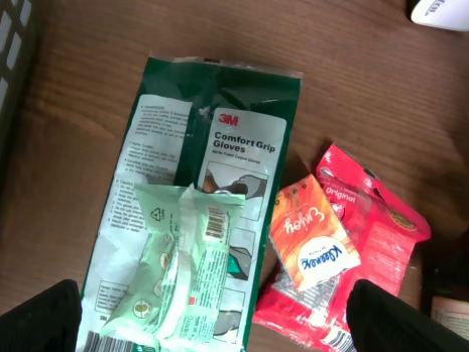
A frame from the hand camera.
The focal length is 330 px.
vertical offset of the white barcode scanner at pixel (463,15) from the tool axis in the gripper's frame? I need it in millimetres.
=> 79 up
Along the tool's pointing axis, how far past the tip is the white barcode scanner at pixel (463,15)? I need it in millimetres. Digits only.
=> 304
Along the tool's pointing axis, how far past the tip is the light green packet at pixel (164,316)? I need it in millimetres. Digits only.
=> 85
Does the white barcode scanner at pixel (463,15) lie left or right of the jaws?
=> right
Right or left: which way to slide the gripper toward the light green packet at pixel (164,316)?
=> left
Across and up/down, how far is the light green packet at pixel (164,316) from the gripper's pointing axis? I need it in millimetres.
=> 30 left / 103 down
